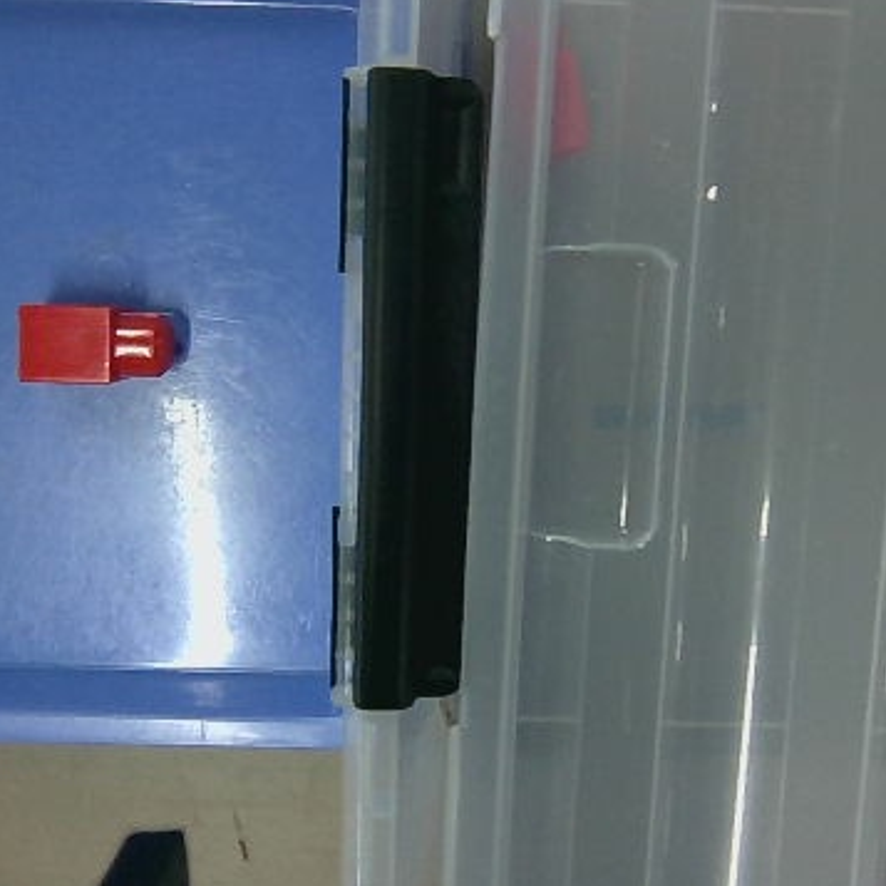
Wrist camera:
If I want the fingers aimed exactly at the small red plastic block at pixel 73,346, how do I shift them without going forward?

16.4 cm left / 5.8 cm up.

Is the shallow blue plastic tray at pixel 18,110 less than 86 cm from where the fingers end? (yes/no)

Yes.

Still short of the small red plastic block at pixel 73,346 after the jaws advance 15 cm straight ahead? (yes/no)

Yes.

